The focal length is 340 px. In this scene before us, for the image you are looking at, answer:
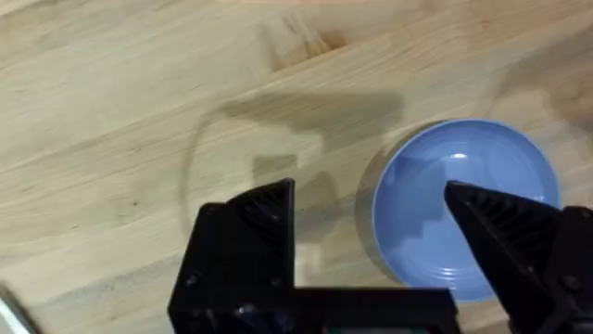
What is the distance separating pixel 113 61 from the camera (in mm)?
331

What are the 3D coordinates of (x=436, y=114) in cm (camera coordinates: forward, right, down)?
(33.3, 14.1, -5.5)

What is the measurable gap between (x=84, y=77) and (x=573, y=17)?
1.572 feet

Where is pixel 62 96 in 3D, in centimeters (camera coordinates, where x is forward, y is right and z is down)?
(33.5, -22.9, -7.4)

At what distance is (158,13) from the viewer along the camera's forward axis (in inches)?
12.89

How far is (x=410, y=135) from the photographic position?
0.335 metres

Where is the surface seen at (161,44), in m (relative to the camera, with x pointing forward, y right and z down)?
(0.329, -0.129, -0.122)

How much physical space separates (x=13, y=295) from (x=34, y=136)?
0.549 ft

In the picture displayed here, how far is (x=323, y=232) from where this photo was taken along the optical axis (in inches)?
13.52

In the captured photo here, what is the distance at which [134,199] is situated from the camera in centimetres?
34.1

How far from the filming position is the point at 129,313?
13.84 inches

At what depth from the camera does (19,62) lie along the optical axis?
0.333 metres

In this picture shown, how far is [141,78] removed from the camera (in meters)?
0.332

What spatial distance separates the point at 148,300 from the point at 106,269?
2.12 inches

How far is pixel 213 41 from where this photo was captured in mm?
329

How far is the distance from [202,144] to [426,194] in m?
0.229

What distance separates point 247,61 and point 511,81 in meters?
0.260

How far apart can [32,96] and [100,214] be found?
13.4 centimetres
